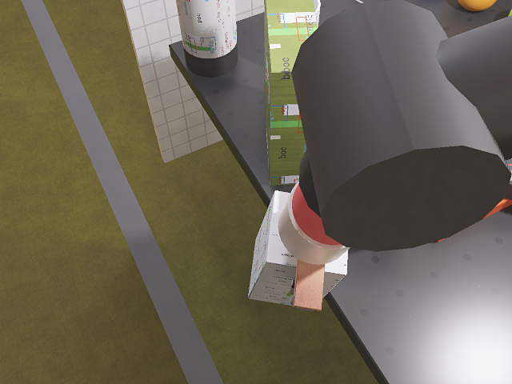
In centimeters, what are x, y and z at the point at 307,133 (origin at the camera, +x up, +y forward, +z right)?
(3.1, 28.0, 2.7)

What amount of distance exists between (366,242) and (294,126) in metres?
0.37

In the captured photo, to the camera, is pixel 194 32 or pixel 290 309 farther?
pixel 290 309

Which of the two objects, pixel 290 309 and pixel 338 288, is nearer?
pixel 338 288

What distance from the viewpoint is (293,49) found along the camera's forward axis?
0.59 m

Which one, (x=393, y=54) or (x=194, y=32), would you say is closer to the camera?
(x=393, y=54)

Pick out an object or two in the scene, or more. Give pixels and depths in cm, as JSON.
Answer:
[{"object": "box", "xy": [284, 110], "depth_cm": 62.0}]

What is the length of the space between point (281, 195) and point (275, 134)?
19.2 cm

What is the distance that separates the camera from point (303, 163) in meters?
0.34

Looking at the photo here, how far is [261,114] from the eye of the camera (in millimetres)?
821

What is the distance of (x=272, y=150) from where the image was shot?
0.68m

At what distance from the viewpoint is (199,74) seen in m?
0.87

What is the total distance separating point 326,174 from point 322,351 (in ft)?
3.47

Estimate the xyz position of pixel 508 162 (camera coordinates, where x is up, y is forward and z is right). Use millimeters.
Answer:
(37, 657, 312)

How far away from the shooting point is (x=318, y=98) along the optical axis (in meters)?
0.27

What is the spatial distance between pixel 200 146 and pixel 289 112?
0.97m

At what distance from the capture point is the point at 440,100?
0.24 m

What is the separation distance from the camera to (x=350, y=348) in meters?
1.23
